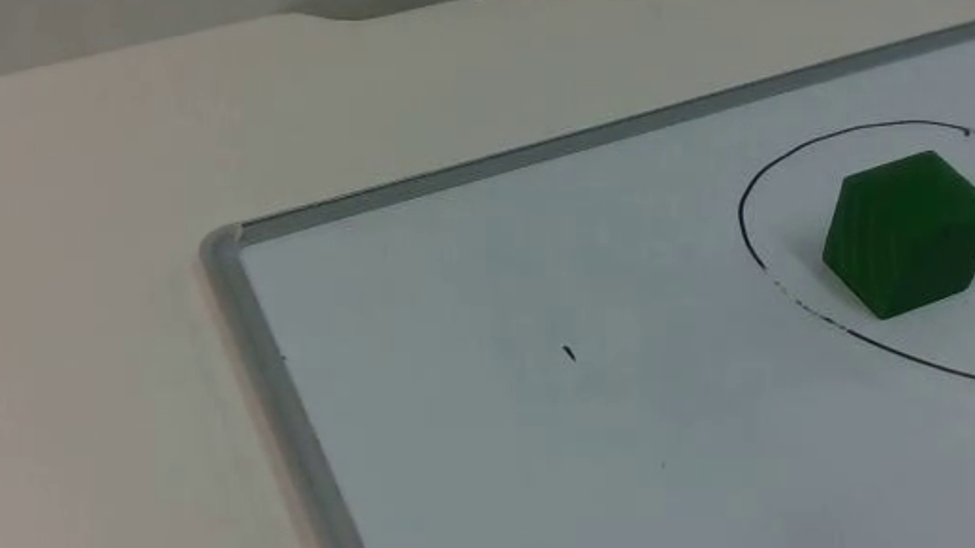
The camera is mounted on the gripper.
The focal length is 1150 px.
Prompt: If the goal is to get the green cube at (911, 228) farther from the photo's vertical midline, should I tap its right or left side?
Response: Left.

Prompt: Sweeping sideways from the photo's centre, which direction gets you to the edge without ever passing the board at (652, 505), right or left?
Response: Left.

Prompt: Placing a thin print of this photo face up on a lightbox and looking down, which side would the green cube at (911, 228) appear on: right or left?
Response: Right.

